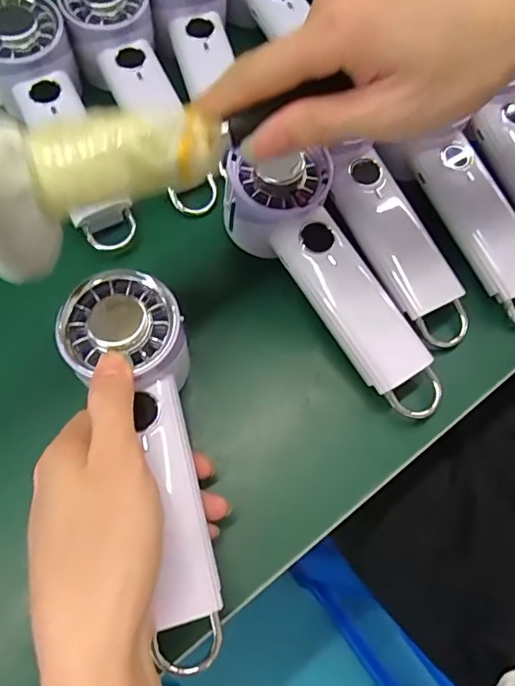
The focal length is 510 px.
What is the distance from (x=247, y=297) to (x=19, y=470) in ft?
2.00

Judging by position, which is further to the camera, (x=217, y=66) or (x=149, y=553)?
(x=217, y=66)

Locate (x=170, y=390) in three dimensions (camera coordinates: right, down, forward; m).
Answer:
(-0.047, 0.025, 0.274)

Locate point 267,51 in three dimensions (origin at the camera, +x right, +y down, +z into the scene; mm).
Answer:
(4, -118, 207)

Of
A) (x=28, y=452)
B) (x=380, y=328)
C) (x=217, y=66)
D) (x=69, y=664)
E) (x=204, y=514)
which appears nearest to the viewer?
(x=69, y=664)

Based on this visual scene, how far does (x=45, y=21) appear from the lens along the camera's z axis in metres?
0.35

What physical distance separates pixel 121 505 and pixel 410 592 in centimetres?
27.7

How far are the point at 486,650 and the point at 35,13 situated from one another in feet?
1.76

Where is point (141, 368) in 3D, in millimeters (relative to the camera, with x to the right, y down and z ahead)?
(-58, 12, 255)

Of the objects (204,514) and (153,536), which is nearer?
(153,536)

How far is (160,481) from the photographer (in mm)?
253

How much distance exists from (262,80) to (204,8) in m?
0.22

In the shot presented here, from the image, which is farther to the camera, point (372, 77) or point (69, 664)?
point (372, 77)

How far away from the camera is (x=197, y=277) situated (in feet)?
1.13

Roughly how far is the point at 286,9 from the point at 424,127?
0.25m

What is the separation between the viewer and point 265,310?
13.03 inches

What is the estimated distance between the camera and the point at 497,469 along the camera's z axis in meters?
0.39

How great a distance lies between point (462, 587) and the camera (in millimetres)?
375

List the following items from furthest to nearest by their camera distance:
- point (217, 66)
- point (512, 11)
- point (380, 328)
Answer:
point (217, 66) > point (380, 328) > point (512, 11)

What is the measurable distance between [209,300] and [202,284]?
13 millimetres

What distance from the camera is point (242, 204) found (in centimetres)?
29.7

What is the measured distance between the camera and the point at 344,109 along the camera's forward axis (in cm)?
21.5

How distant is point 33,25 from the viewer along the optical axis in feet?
1.13
